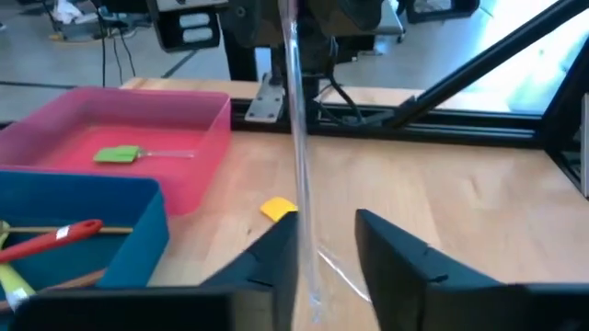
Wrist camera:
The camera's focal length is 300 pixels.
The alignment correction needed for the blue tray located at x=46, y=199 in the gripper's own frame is 27.5 cm to the left and 8.1 cm down.
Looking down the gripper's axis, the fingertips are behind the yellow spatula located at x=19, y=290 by 9.8 cm.
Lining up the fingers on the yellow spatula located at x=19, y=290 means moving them 24.0 cm to the left and 12.3 cm down.
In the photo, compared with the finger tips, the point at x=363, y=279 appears lower.
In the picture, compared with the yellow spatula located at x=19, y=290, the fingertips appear higher.
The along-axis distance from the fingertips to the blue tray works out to 18.4 cm.
